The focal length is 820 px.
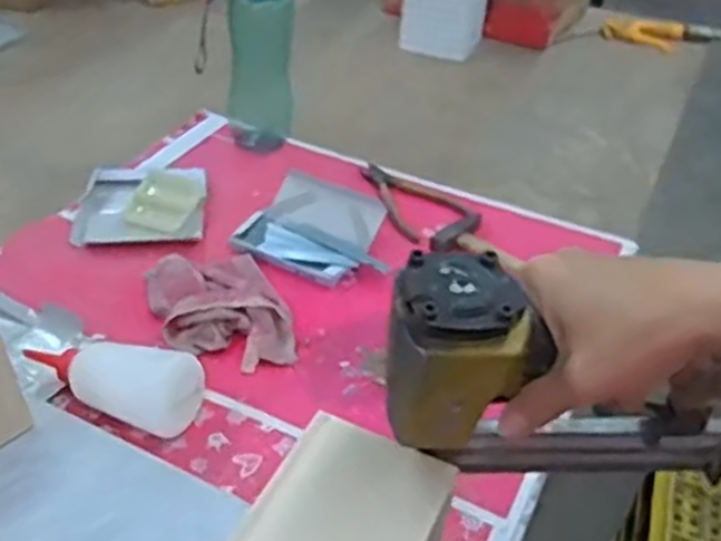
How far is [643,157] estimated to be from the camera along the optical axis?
1.070 m

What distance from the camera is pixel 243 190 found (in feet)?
3.024

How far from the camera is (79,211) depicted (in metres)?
0.880

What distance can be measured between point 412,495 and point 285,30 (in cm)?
64.4

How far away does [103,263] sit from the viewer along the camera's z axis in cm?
80.7

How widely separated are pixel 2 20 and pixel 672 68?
3.427 ft

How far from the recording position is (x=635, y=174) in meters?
1.029

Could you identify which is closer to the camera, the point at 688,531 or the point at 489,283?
the point at 489,283

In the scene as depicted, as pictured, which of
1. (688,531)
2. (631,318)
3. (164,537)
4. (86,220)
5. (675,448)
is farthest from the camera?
(688,531)

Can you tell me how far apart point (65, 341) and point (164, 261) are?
14.1 cm

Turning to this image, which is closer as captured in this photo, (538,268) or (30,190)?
(538,268)

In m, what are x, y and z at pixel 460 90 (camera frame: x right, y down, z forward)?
(0.139, -0.250, 1.148)

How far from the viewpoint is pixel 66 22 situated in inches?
48.88

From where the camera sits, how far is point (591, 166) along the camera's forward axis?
103.2 cm

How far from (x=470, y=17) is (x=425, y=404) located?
1.013 m

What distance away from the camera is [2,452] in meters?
0.597

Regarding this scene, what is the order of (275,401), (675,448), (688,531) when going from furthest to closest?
1. (688,531)
2. (275,401)
3. (675,448)

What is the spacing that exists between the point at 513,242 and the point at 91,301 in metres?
0.435

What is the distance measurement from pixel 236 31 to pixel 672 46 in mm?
804

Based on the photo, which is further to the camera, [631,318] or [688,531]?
[688,531]

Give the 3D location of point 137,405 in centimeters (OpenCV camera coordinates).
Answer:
(-17.0, 10.3, 62.0)

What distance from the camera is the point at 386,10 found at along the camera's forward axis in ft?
4.482

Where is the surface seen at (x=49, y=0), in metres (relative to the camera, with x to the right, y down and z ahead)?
(-0.552, -0.479, 1.409)
